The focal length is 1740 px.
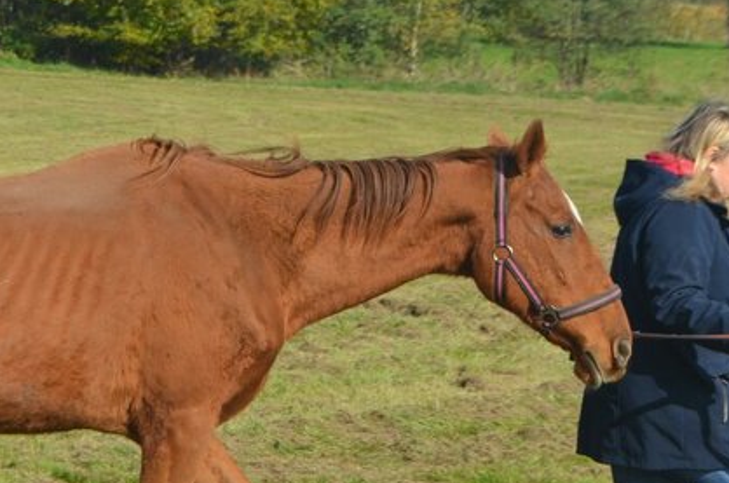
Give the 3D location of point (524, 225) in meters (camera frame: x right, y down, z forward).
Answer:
(0.60, -0.06, 6.63)

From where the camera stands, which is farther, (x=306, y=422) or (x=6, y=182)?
(x=306, y=422)

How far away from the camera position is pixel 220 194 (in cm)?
643

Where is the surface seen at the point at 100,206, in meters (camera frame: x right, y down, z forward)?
(-0.95, -0.13, 6.19)

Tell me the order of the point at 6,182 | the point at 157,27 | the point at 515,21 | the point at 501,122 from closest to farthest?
the point at 6,182 < the point at 501,122 < the point at 157,27 < the point at 515,21

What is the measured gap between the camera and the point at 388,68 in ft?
179

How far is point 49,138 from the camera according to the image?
30.2 m

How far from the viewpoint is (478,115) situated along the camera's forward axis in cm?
4272

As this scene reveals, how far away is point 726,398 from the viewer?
665cm

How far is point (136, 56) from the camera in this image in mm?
50632

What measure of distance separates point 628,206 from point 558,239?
1.37 ft

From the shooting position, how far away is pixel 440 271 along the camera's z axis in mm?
6802

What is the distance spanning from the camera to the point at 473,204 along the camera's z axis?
21.8 ft

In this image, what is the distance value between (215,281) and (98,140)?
2460 cm

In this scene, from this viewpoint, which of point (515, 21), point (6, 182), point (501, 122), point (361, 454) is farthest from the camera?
point (515, 21)

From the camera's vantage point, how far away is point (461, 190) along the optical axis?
6666 mm

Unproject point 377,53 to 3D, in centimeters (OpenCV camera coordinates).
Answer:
(39, -590, 5472)

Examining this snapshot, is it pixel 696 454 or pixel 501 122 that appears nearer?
pixel 696 454

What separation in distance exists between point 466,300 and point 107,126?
57.2 feet

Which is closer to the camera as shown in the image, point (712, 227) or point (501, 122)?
point (712, 227)

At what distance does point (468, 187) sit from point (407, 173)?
0.78ft

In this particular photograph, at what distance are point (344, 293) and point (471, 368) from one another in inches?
281

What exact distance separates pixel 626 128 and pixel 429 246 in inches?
1376
